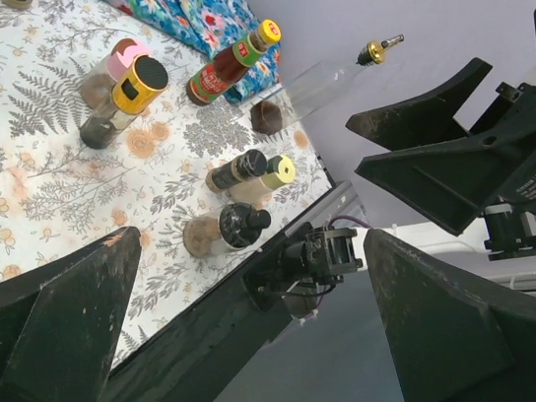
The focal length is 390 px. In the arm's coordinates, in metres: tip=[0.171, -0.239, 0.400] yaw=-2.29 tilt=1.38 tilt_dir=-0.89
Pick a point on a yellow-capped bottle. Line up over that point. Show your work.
Yellow-capped bottle: pixel (143, 83)
Going straight down, the gripper lands at: (16, 320)
Offset right in the picture ≈ 0.023 m
Offset up in the picture ≈ 0.214 m
Picture right, in the arm's axes = (cos(yaw), sin(yaw)) = (cos(-2.29), sin(-2.29)) = (-0.659, -0.752)
Picture up, in the arm's axes = (-sin(yaw), cos(yaw)) = (0.752, -0.659)
Move = offset right × picture right + offset up × picture up = 0.023 × (-0.659, -0.752) + 0.214 × (0.752, -0.659) = (0.146, -0.158) m
Goal = tip + move = (0.171, -0.239) + (0.146, -0.158) = (0.317, -0.397) m
Distance to move = √(0.146² + (-0.158)²) = 0.215 m
Lined up before moving (within 0.02 m)? 0.215 ≥ 0.02, so no
